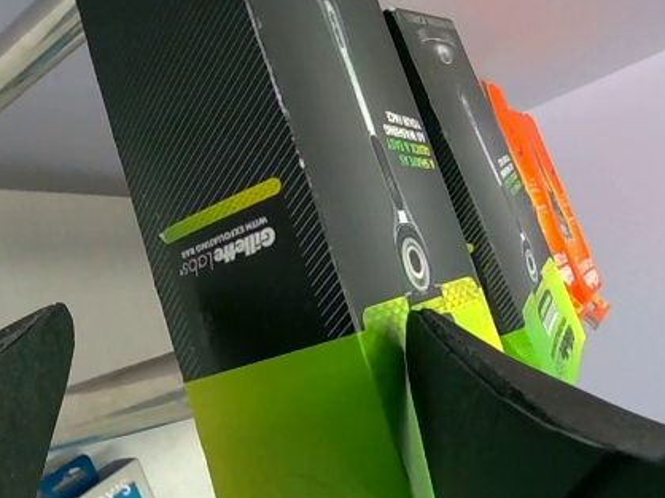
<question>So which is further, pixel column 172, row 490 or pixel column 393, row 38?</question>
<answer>Pixel column 172, row 490</answer>
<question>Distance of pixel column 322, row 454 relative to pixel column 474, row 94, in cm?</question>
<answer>22.1cm</answer>
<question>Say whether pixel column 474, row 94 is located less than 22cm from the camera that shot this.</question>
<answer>No</answer>
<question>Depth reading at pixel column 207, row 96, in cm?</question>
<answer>15.4cm</answer>
